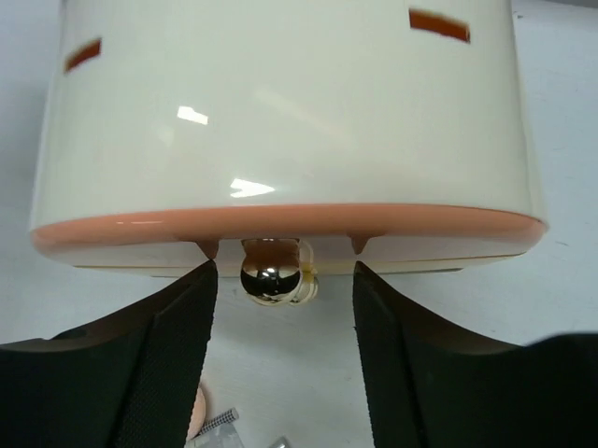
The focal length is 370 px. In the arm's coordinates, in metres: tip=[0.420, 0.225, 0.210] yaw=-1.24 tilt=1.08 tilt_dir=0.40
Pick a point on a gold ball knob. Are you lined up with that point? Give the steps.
Gold ball knob: at (272, 271)
Spot straight below the gripper: (283, 270)
Offset right in the picture: about -0.003 m
Offset up in the picture: about -0.001 m
Picture right, in the arm's axes = (cos(yaw), sin(yaw)) = (cos(-1.24), sin(-1.24)) = (0.325, -0.946)
Picture up, in the arm's axes = (-sin(yaw), cos(yaw)) = (0.946, 0.325)
Move = offset right * picture right + offset up * picture up = -0.003 * (0.325, -0.946) + (-0.001) * (0.946, 0.325) = (-0.002, 0.003) m
New position = tip + move = (0.420, 0.225) + (-0.002, 0.003) = (0.418, 0.228) m
Length of the move = sqrt((-0.002)^2 + 0.003^2) = 0.004 m
Lined up (within 0.02 m)? 0.004 < 0.02, so yes
